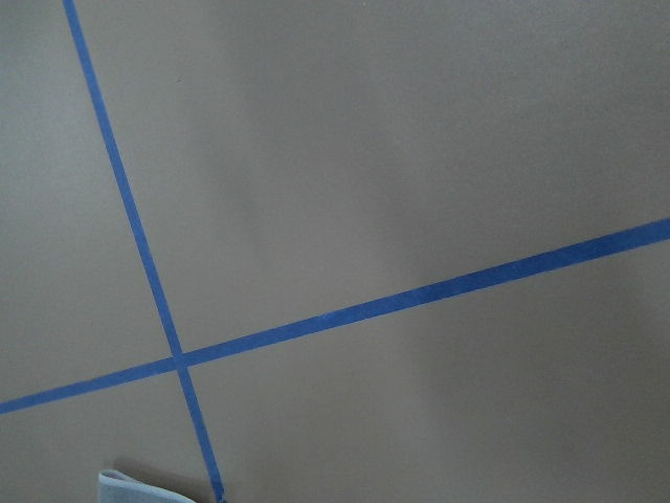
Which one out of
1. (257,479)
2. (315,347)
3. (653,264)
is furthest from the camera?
(257,479)

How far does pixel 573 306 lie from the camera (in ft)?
0.836

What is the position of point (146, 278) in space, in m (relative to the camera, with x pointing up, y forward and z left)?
(-0.021, 0.362, 0.142)

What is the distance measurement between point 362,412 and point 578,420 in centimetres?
12.3

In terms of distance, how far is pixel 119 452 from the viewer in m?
0.389

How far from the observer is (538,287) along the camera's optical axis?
0.260 metres

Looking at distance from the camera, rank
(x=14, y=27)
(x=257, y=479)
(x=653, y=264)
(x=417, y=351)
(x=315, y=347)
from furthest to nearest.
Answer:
1. (x=14, y=27)
2. (x=257, y=479)
3. (x=315, y=347)
4. (x=417, y=351)
5. (x=653, y=264)

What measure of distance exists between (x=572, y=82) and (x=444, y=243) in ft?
0.345

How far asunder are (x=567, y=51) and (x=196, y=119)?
232 mm

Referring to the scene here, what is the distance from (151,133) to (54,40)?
0.394ft

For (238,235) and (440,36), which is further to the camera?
(238,235)

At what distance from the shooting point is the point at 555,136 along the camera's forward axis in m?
0.251

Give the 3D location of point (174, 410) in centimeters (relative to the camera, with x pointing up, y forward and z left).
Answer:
(-12.1, 36.3, 12.1)

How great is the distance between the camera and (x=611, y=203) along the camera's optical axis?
244 mm

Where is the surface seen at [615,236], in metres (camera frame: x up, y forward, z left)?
(0.007, 0.244, -0.142)

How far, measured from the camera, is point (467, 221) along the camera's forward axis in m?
0.271

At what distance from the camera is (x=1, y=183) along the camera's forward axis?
413mm

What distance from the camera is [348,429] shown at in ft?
1.019

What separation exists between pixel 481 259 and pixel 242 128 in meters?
0.174

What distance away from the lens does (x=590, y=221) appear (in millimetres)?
248

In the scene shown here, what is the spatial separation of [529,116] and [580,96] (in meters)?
0.025

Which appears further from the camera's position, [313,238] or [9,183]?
[9,183]

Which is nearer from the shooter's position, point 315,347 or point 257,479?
point 315,347
